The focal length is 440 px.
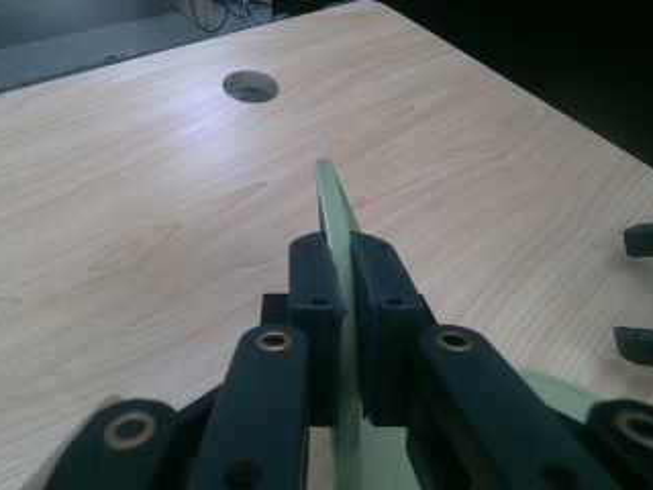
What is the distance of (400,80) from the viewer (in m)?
0.44

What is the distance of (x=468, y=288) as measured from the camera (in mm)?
295

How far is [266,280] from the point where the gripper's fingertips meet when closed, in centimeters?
16.0

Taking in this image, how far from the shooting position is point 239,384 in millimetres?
62

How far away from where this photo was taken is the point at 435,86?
442 mm

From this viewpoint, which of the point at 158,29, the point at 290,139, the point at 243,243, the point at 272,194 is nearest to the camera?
the point at 243,243

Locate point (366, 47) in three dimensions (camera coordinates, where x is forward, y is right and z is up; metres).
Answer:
(0.466, 0.041, 0.206)

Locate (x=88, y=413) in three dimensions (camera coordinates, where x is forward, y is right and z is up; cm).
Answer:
(20.3, -11.4, -8.1)

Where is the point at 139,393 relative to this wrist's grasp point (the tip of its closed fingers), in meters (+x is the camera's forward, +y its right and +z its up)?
(0.100, -0.094, -0.066)

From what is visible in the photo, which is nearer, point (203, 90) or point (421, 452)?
point (421, 452)

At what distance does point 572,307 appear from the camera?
303 millimetres

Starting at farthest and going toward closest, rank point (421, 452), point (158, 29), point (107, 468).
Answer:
point (158, 29)
point (421, 452)
point (107, 468)

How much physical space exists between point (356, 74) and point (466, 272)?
0.23 metres

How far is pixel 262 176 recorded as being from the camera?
1.059ft

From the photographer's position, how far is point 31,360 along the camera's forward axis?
0.695 ft

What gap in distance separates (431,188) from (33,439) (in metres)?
0.30

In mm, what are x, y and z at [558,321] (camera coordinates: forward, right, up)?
(294, 147, -49)

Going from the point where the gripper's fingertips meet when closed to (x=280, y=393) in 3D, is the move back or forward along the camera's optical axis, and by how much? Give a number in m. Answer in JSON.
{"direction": "back", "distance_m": 0.054}

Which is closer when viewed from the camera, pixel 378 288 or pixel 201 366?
pixel 378 288

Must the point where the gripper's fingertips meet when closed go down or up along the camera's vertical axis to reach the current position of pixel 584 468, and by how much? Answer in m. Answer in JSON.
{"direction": "down", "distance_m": 0.016}

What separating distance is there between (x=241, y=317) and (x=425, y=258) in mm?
131

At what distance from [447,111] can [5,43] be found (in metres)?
1.46

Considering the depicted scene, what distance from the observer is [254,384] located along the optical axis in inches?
2.43

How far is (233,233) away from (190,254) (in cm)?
3.1

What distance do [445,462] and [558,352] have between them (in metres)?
0.25

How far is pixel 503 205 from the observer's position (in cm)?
35.3
